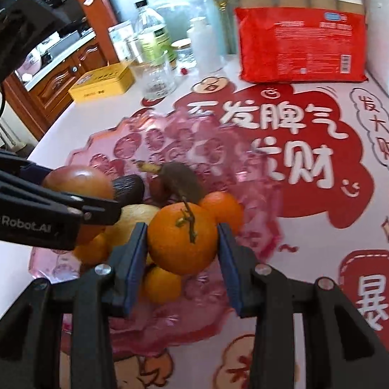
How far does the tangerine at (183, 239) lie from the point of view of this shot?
10.1 centimeters.
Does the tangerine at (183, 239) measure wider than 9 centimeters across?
No.
